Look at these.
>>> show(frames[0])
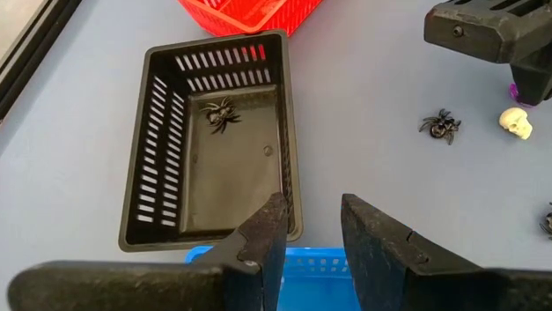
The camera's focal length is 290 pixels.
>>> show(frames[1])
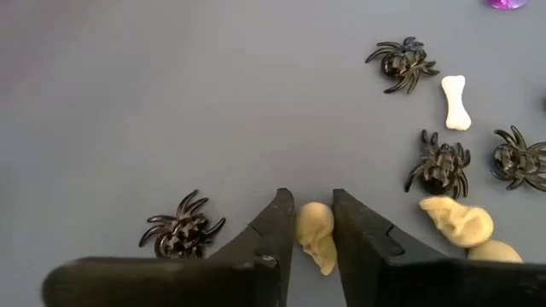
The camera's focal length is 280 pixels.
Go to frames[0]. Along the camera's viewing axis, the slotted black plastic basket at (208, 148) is 0.248 meters out.
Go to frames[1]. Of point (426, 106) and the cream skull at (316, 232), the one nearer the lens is the cream skull at (316, 232).
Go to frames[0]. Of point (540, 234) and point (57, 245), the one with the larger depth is point (57, 245).
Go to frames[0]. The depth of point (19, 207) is 0.255 meters.
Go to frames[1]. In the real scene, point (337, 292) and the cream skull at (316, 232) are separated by 0.028 meters, point to point.
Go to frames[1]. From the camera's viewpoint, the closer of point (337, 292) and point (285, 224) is point (285, 224).
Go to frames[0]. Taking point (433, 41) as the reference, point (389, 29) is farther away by 0.104 meters.
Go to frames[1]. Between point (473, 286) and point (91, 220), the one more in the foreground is point (473, 286).
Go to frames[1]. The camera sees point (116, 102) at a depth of 0.118 meters.
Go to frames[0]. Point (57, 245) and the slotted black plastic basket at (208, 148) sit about 0.149 meters from each other.
